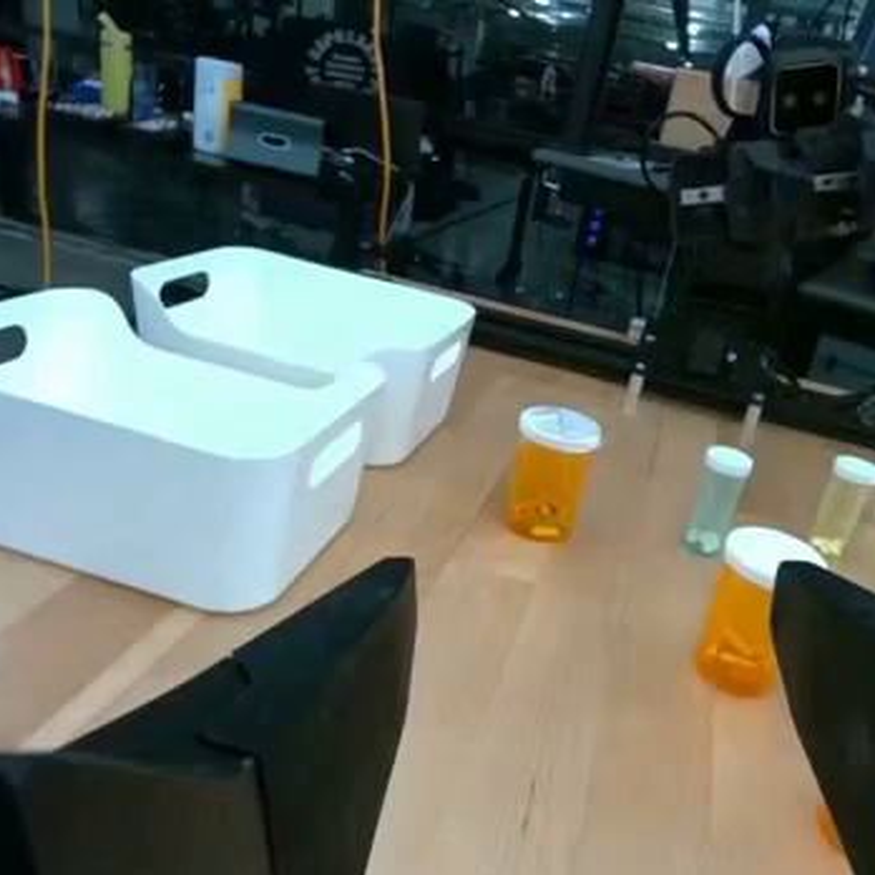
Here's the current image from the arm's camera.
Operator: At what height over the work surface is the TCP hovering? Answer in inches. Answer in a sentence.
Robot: I'd estimate 6.9in.
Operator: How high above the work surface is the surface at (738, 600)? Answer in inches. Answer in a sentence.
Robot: Its height is 1.8in.
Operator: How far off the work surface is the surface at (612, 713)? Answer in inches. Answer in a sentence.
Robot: Its height is 0.0in.
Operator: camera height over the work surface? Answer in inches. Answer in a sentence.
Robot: The camera is at 9.4in.
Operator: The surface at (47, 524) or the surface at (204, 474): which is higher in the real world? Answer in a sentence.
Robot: The surface at (204, 474) is higher.
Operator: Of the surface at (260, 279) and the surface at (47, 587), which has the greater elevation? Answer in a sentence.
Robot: It's the surface at (260, 279).
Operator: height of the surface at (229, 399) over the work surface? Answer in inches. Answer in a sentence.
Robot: Its height is 1.5in.
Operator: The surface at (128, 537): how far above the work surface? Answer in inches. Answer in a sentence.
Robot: Its height is 1.1in.
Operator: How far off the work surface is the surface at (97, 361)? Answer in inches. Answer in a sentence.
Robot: Its height is 1.7in.
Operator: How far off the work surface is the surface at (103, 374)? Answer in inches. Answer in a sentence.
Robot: Its height is 1.4in.
